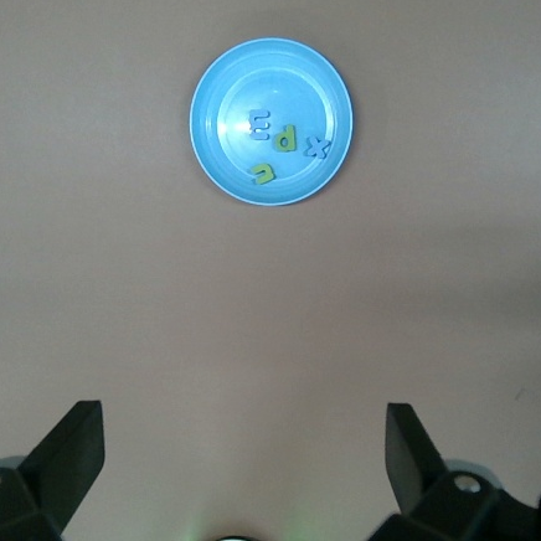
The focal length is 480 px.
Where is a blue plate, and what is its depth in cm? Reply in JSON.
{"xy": [272, 113], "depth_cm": 59.9}
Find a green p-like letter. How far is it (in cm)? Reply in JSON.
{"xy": [286, 140], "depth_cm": 60.3}
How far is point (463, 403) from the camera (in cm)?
65.4
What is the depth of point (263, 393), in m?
0.671
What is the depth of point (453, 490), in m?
0.102
